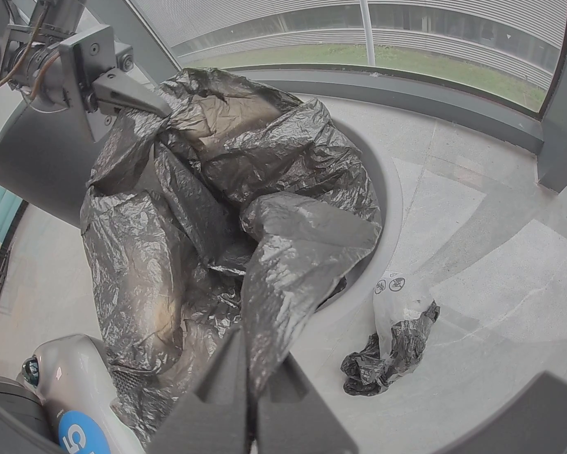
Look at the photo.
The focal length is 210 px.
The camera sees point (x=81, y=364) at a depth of 189 mm.
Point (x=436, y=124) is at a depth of 414 mm.
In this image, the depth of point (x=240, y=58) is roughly 656 mm.
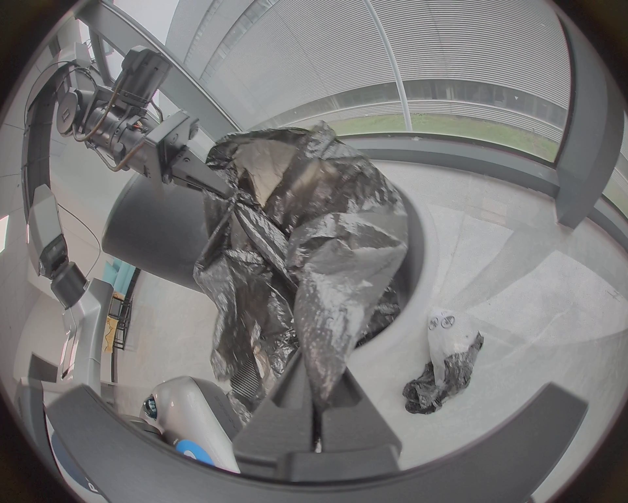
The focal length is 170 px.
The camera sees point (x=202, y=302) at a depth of 658 mm.
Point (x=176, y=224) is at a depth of 356 mm.
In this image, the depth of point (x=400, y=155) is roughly 450 mm.
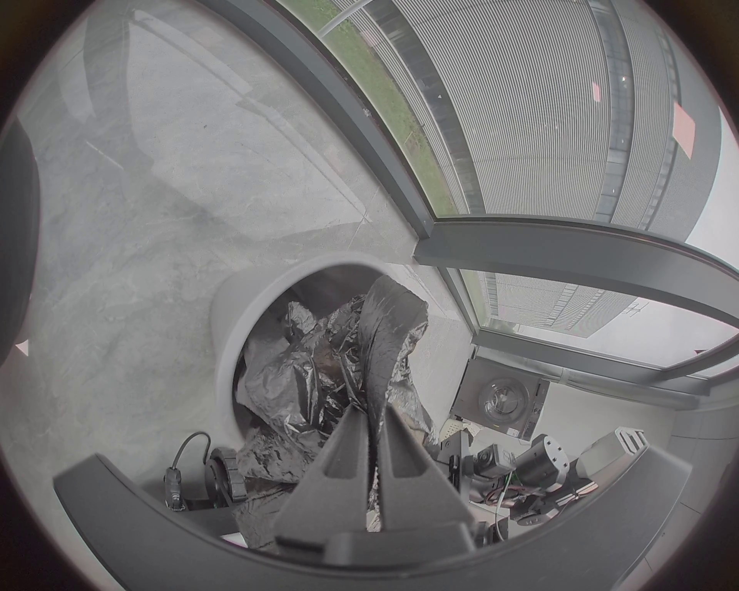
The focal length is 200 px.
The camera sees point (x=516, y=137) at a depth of 301 mm.
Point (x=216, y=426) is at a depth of 283 mm.
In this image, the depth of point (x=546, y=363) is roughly 1370 mm.
